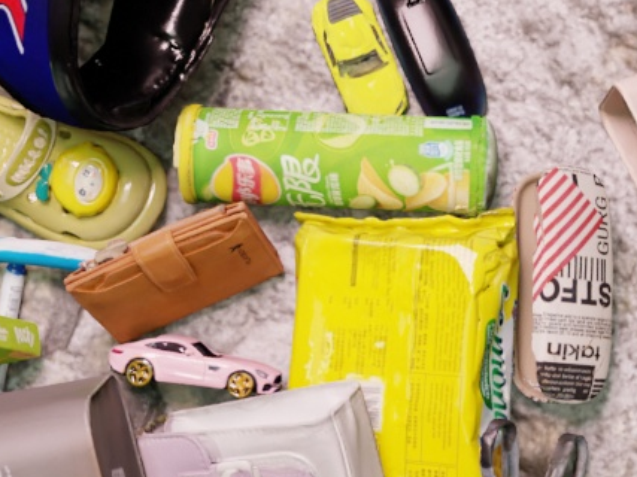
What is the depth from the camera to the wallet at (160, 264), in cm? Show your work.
Opposite edges: (87, 311), (263, 231)
Actual span across the view ~ 13.3 cm
Span in the image = sqrt((263 - 87)**2 + (311 - 231)**2) = 193 px
Focal length ~ 1370 px
Distance from the camera = focal length * actual span / span in the image = 1370 * 13.3 / 193 = 94.4 cm
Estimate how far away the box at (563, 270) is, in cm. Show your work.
Opposite edges: (566, 168), (563, 402)
Actual span across the view ~ 16.2 cm
Span in the image = sqrt((566 - 563)**2 + (402 - 168)**2) = 234 px
Distance from the camera = focal length * actual span / span in the image = 1370 * 16.2 / 234 = 94.8 cm
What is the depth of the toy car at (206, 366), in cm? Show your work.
Opposite edges: (108, 356), (282, 374)
Actual span across the view ~ 12.2 cm
Span in the image = sqrt((282 - 108)**2 + (374 - 356)**2) = 175 px
Distance from the camera = focal length * actual span / span in the image = 1370 * 12.2 / 175 = 95.5 cm
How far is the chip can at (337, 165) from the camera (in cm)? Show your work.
Opposite edges: (174, 153), (496, 167)
Actual span across the view ~ 22.5 cm
Span in the image = sqrt((496 - 174)**2 + (167 - 153)**2) = 322 px
Distance from the camera = focal length * actual span / span in the image = 1370 * 22.5 / 322 = 95.7 cm
